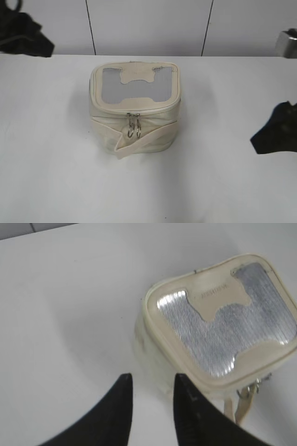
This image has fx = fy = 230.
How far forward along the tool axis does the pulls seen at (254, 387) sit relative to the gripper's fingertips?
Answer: About 20.4 cm.
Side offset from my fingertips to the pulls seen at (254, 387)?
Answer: Approximately 16.0 cm to the right.
